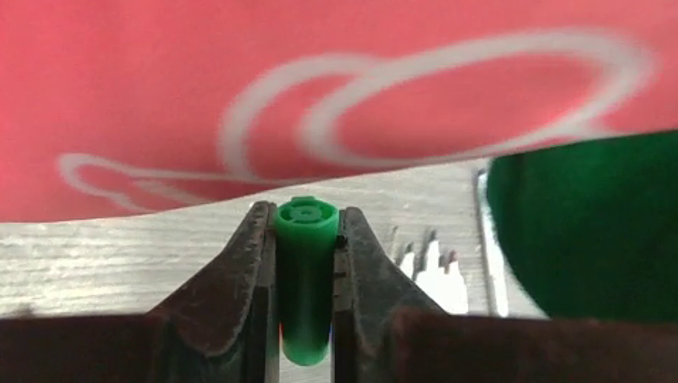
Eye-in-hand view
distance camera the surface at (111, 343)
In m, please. 0.035 meters
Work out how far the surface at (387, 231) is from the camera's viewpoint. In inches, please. 13.9 inches
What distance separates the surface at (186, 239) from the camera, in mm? 253 millimeters
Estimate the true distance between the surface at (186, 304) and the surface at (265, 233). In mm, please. 36 millimeters
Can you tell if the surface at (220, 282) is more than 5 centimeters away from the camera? yes
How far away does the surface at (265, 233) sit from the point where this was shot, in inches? 4.8 inches
